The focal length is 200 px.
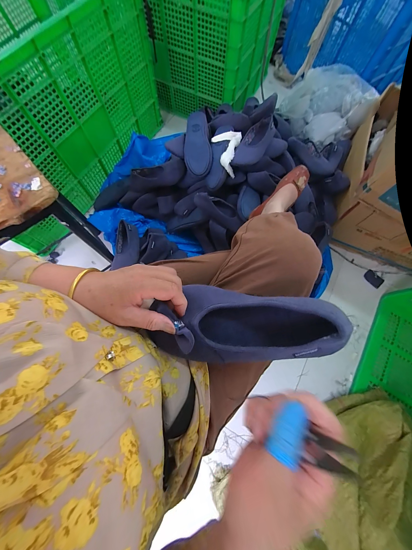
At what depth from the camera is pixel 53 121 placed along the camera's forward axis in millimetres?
692

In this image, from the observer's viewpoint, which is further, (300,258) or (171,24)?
(171,24)

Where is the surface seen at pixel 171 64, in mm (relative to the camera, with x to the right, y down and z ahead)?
(-179, -1088, 1017)

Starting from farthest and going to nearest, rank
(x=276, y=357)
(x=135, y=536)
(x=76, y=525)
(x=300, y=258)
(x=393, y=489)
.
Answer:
(x=393, y=489) → (x=300, y=258) → (x=276, y=357) → (x=135, y=536) → (x=76, y=525)

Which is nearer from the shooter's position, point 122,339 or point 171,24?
point 122,339

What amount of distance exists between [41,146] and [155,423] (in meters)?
0.95

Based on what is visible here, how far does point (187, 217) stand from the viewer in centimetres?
85.6

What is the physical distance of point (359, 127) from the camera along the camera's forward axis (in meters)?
0.93

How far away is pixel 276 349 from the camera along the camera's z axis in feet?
0.71

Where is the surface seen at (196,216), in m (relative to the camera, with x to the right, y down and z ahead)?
(-0.041, -0.246, 0.830)

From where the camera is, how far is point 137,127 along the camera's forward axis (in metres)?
1.02

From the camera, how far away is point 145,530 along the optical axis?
0.588 ft

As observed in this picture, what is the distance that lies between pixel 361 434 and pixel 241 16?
159.1 cm

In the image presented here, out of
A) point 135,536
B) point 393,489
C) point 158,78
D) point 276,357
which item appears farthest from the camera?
point 158,78

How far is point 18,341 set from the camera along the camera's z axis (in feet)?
0.47

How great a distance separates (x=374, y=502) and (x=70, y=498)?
87.8 centimetres

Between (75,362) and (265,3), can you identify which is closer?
(75,362)

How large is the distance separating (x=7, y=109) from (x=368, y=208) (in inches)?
47.60

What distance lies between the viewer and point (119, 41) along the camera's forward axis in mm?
766

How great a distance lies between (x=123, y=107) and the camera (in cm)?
90.9

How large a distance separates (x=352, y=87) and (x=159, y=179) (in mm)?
1063

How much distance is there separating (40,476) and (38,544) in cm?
2.9

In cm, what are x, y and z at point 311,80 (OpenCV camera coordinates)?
(58.6, -108.0, 109.0)
